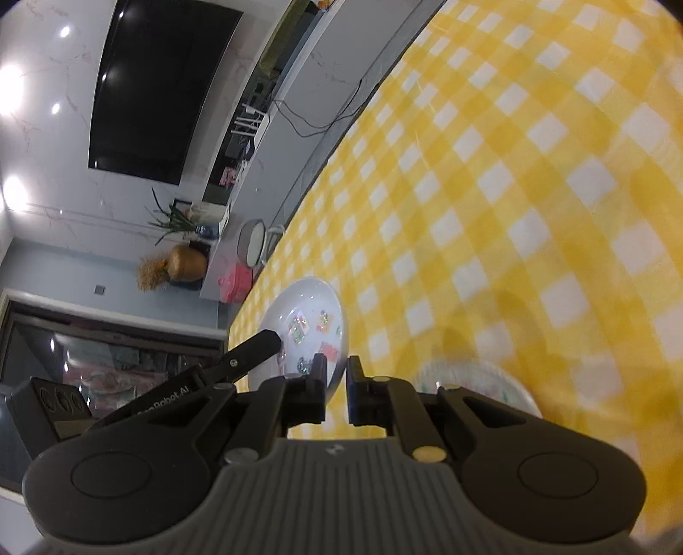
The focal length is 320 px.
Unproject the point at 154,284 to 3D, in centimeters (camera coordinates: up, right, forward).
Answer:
(3.0, -154.2, 240.3)

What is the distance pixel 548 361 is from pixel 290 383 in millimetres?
171

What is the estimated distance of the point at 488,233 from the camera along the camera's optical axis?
0.233m

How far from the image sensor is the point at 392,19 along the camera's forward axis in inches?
42.26

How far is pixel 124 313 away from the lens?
237.0cm

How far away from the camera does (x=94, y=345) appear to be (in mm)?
2272

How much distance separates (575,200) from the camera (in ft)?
0.548

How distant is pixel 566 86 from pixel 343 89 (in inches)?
58.00

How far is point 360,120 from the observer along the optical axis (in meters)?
0.445

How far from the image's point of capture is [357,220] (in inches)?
16.02

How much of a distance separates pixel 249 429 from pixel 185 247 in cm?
263.0

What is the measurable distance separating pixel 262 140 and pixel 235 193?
466mm

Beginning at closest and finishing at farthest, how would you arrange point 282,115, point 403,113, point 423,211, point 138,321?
point 423,211 → point 403,113 → point 282,115 → point 138,321

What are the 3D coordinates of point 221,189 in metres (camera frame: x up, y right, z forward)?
(0.691, -0.811, 2.081)

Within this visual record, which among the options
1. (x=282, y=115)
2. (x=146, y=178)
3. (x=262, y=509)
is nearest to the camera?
(x=262, y=509)

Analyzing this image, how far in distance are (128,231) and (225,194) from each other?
0.913 metres

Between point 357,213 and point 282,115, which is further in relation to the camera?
point 282,115

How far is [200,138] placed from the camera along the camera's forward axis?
1.690 m

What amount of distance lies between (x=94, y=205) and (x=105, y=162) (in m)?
0.528

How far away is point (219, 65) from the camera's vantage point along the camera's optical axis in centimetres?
133.0

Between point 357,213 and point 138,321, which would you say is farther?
point 138,321

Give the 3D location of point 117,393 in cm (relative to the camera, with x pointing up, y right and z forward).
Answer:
(-100.7, -209.3, 240.3)

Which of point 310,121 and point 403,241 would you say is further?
point 310,121
